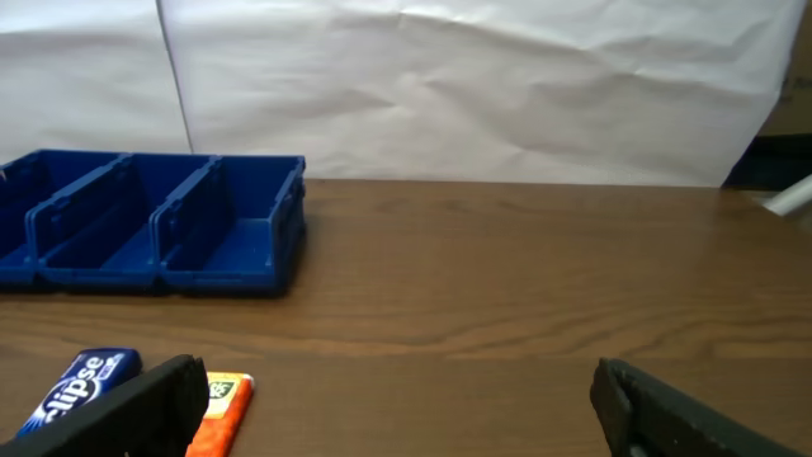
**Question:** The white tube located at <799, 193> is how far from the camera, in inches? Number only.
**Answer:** 29

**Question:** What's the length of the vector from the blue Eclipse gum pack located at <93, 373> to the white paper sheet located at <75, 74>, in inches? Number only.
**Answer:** 17

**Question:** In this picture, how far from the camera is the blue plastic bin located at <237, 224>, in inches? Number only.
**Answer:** 19

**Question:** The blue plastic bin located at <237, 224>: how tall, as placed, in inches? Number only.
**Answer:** 3

